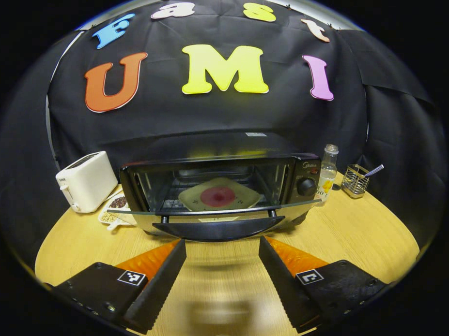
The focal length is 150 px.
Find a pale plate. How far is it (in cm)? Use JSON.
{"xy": [244, 195], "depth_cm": 32.5}
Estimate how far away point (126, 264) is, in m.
0.08
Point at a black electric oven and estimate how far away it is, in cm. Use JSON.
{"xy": [303, 168], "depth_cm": 21.3}
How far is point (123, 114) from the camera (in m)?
0.45
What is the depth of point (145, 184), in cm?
24.0
